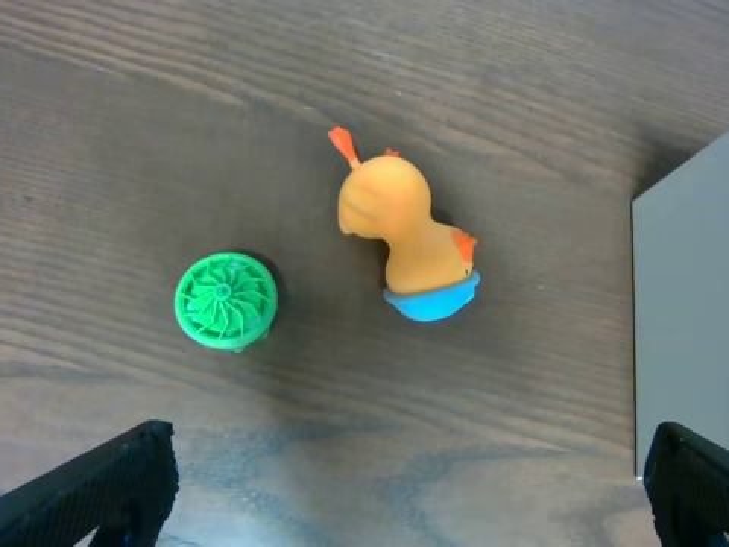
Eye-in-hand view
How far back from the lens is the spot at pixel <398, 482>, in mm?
268
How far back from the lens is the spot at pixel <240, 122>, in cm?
32.6
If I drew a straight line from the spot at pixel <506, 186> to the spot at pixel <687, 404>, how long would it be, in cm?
17.1
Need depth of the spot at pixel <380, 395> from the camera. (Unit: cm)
28.1
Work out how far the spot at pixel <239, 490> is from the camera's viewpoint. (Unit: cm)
26.0
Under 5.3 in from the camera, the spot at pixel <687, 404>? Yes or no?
no
